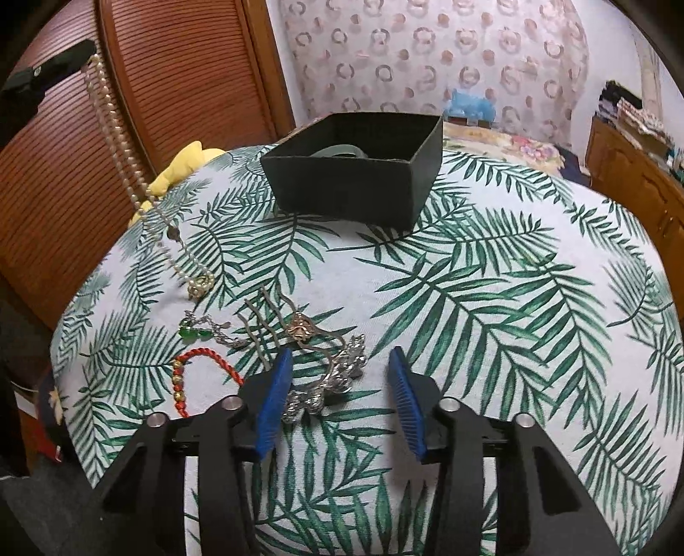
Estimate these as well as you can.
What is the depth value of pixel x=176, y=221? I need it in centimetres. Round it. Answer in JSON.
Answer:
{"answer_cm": 28}
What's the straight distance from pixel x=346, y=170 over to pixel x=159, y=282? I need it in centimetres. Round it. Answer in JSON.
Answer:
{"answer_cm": 20}
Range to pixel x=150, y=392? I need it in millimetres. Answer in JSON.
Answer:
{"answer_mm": 137}
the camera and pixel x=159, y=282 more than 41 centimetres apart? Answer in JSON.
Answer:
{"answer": false}
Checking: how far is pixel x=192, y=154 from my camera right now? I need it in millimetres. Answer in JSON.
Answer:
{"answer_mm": 596}
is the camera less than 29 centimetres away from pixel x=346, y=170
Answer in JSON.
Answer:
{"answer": true}
